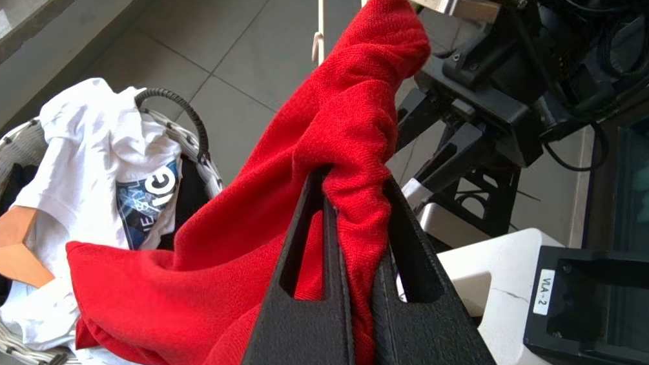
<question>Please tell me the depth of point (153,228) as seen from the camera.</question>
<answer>23.6 inches.</answer>
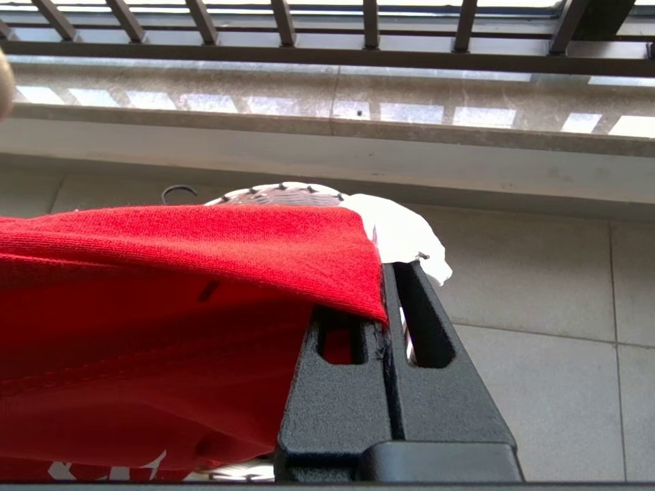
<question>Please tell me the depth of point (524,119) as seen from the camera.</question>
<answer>25.0 inches.</answer>
